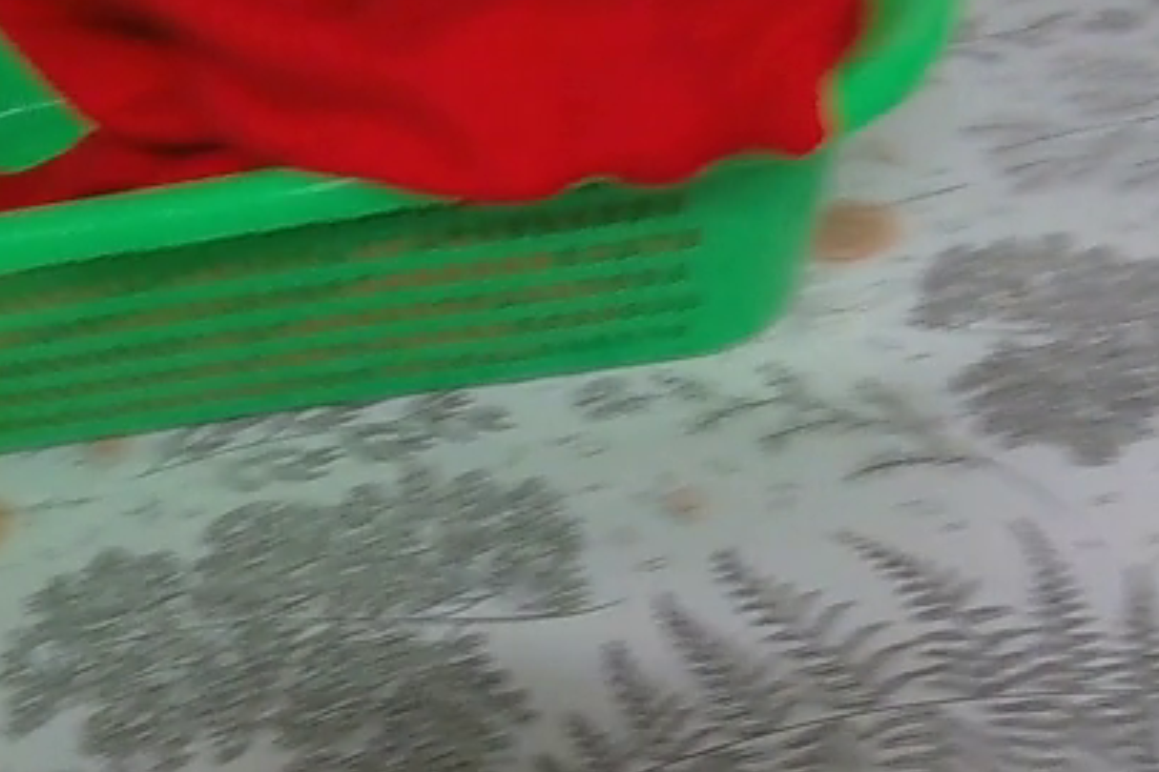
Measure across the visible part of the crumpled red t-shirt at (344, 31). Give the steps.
True size: about 19.2 cm
Edge pixels: (5, 39), (866, 20)
Apparent size = sqrt((866 - 5)^2 + (39 - 20)^2) = 861 px
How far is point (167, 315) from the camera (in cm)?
27.6
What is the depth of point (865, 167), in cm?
36.4
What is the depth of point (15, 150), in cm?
44.2
